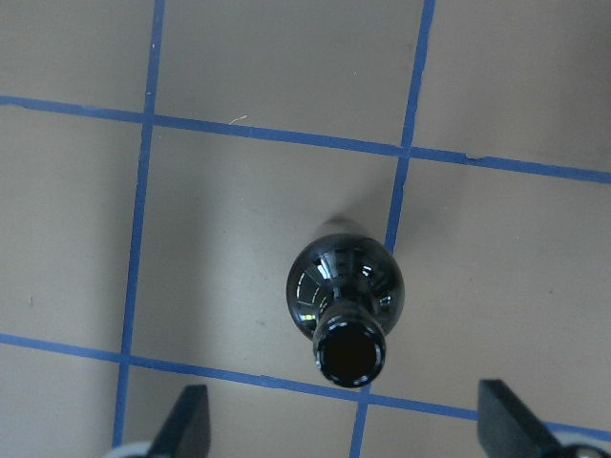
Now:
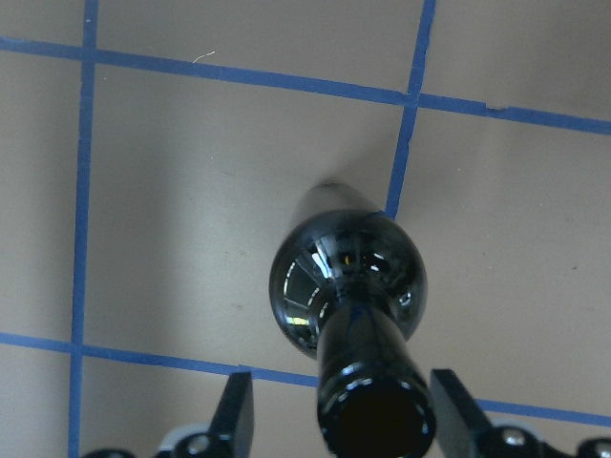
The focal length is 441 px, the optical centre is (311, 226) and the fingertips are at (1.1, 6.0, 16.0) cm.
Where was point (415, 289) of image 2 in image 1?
[395, 294]
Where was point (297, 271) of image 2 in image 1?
[306, 279]
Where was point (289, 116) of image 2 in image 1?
[305, 166]
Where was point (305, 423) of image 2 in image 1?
[318, 429]
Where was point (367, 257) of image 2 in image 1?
[358, 267]
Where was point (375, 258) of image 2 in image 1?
[364, 268]
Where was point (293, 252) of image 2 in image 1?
[303, 265]
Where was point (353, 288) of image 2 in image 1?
[345, 286]
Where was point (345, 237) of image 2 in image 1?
[342, 252]
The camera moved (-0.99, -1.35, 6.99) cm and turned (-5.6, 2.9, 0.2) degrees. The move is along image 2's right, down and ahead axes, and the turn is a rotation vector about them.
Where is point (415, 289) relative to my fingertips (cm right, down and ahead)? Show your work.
In image 1: (395, 294)
Lens distortion: small
Corrected for the turn = (395, 294) rotated by (5.6, -2.9, -0.2) degrees = (371, 250)
Parallax in x = 371 − 415 = -44 px
Pixels from centre = 371 − 311 = 60 px
Depth = (focal length × move right − pixels from centre × move ahead) ÷ parallax = (441 × (-0.99) − 60 × 6.99) ÷ (-44) = (-436.59 − 419.4) ÷ (-44) = -855.99 ÷ (-44) = 19.5 cm
Right of the camera = (x − centre x) × depth ÷ focal length = (415 − 311) × 19.5 ÷ 441 = 4.6 cm
Down from the camera = (y − centre y) × depth ÷ focal length = (289 − 226) × 19.5 ÷ 441 = 2.8 cm
Offset = (right, down, depth) − fingertips = (4.6, 2.8, 19.5) − (1.1, 6.0, 16.0) = (3.5, -3.2, 3.5) cm
If I closed now, would that point be between the fingertips? no
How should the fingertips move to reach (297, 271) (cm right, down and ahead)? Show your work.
In image 1: (306, 279)
Lens distortion: small
Corrected for the turn = (306, 279) rotated by (5.6, -2.9, -0.2) degrees = (284, 236)
Parallax in y = 236 − 271 = -35 px
Pixels from centre = 236 − 226 = 10 px
Depth = (focal length × move down − pixels from centre × move ahead) ÷ parallax = (441 × (-1.35) − 10 × 6.99) ÷ (-35) = (-595.35 − 69.9) ÷ (-35) = -665.25 ÷ (-35) = 19.0 cm
Right of the camera = (x − centre x) × depth ÷ focal length = (297 − 311) × 19.0 ÷ 441 = -0.6 cm
Down from the camera = (y − centre y) × depth ÷ focal length = (271 − 226) × 19.0 ÷ 441 = 1.9 cm
Offset = (right, down, depth) − fingertips = (-0.6, 1.9, 19.0) − (1.1, 6.0, 16.0) = (-1.7, -4.1, 3.0) cm
If I closed now, would that point be between the fingertips? no
